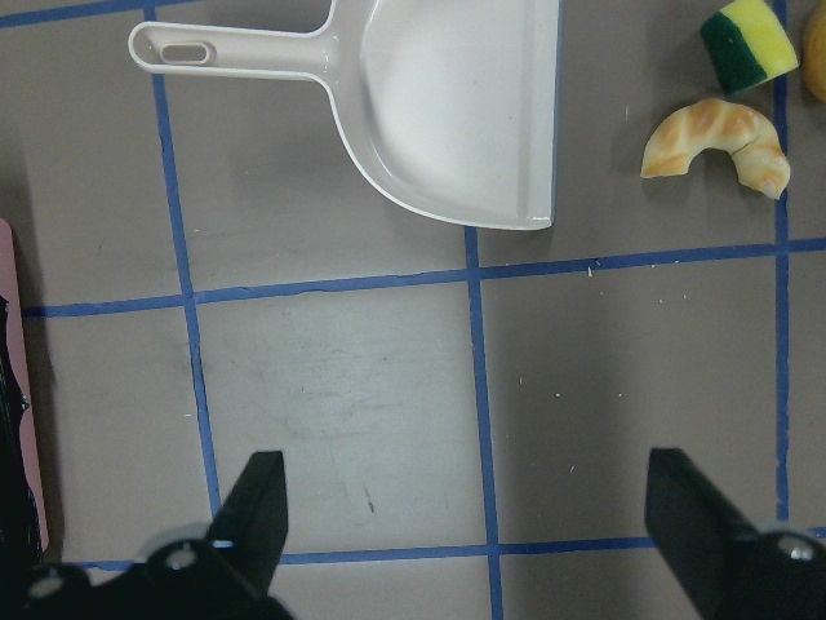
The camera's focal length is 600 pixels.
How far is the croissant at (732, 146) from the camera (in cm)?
42.3
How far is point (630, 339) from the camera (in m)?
0.48
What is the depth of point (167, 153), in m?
0.49
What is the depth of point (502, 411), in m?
0.50
